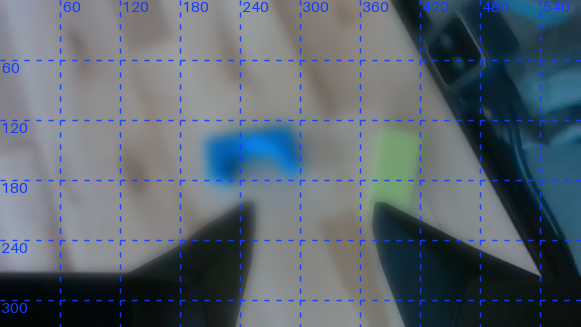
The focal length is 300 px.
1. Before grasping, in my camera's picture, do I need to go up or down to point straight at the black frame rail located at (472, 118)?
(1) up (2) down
(1)
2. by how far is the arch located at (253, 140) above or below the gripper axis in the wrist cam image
up by 4 millimetres
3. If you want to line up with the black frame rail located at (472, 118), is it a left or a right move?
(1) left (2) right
(2)
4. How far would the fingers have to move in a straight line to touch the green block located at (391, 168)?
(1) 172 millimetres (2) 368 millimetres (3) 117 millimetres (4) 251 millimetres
(3)
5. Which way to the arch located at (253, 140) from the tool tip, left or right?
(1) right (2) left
(2)
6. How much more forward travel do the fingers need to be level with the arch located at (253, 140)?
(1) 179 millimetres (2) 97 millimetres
(2)
